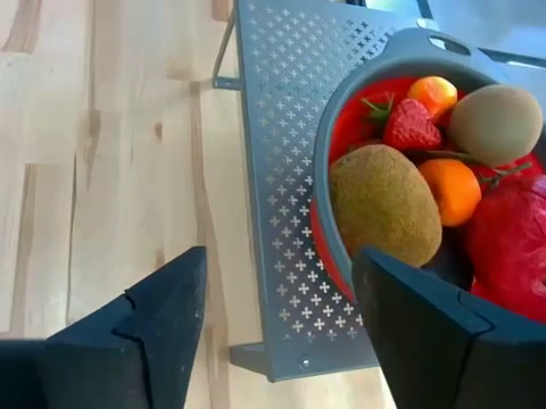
Give me the range from the camera to the spot at 36,223.
Answer: Approx. 332 mm.
Give me the range from the camera to the spot at 31,35.
Answer: Approx. 384 mm.
Give me the range from the camera to the spot at 441,98.
Answer: Approx. 244 mm.
Give me the range from the camera to the spot at 535,130.
Answer: Approx. 225 mm.
Give me the range from the camera to the spot at 427,43.
Answer: Approx. 253 mm.
